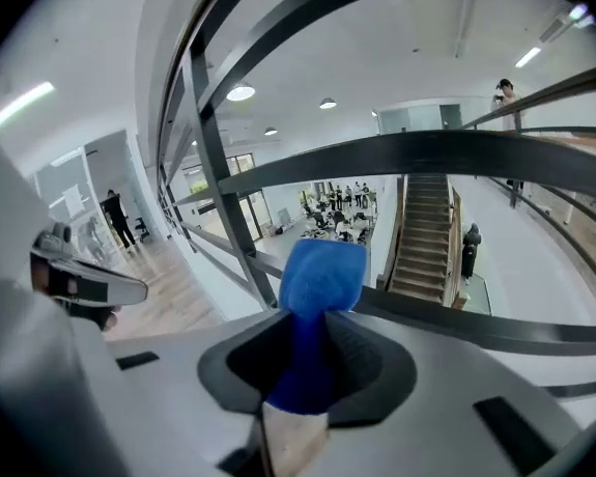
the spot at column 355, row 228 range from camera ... 18.8 feet.
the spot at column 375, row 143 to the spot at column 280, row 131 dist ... 27.9 feet.
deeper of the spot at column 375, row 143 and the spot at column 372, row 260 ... The spot at column 372, row 260.
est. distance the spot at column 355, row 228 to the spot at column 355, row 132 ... 12.9 feet.
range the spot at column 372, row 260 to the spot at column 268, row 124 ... 23.6 feet.
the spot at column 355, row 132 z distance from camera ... 17.3 feet.
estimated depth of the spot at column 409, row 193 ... 12.8 feet.
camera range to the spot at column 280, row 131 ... 22.3 feet.
